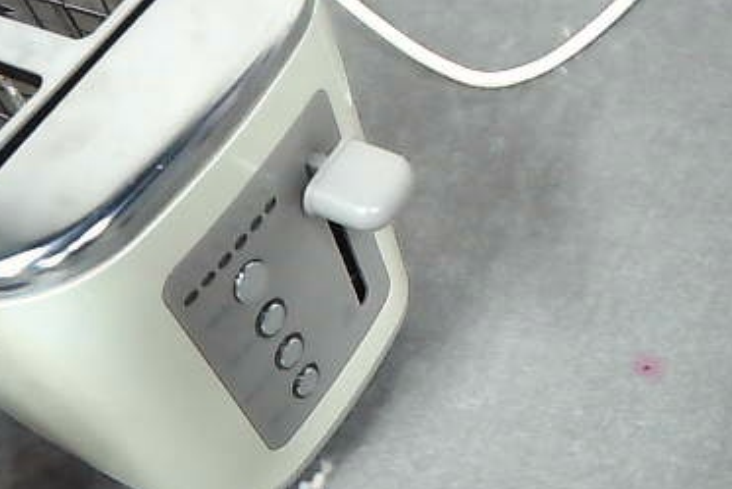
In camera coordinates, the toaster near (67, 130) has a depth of 9 inches.
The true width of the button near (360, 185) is 1 inch.
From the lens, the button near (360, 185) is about 10 inches away.
